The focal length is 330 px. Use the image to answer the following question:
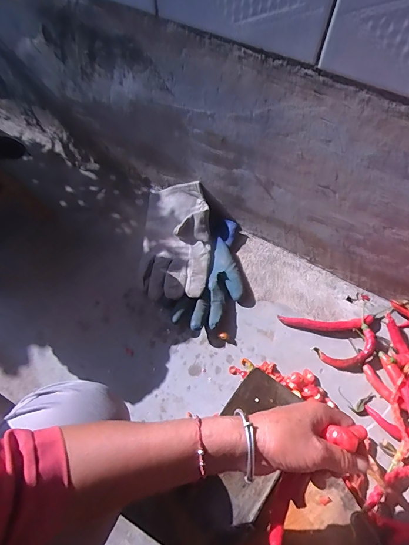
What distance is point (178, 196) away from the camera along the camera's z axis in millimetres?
633

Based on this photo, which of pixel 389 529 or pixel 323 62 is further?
pixel 389 529

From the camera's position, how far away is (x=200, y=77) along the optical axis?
44.9cm

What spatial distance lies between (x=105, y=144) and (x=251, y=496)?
670 millimetres

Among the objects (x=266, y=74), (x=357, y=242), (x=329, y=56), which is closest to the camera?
(x=329, y=56)

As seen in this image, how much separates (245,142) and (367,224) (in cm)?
20.9

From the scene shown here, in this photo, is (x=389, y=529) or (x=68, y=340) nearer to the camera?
(x=389, y=529)

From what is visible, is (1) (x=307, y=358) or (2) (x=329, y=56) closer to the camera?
(2) (x=329, y=56)

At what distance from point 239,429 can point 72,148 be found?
2.377 feet

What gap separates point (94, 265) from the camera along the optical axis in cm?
61.0

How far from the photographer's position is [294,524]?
0.404 m

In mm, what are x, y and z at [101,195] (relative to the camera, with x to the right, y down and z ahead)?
(-219, -164, 707)

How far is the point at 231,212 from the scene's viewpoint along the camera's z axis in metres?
0.620

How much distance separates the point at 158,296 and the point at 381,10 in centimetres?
45.3

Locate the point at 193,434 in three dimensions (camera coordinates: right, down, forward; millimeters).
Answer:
(-10, 143, 292)

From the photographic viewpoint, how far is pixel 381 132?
368 millimetres

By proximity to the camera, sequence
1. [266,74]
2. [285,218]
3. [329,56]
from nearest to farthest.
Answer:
[329,56] < [266,74] < [285,218]

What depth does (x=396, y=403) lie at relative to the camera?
0.471 meters

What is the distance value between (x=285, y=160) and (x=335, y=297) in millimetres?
252

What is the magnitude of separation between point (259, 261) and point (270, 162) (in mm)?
187

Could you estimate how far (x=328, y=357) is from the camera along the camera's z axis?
514 millimetres

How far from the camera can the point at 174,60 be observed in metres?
0.455

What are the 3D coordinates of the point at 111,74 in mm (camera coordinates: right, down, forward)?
(-151, -323, 544)
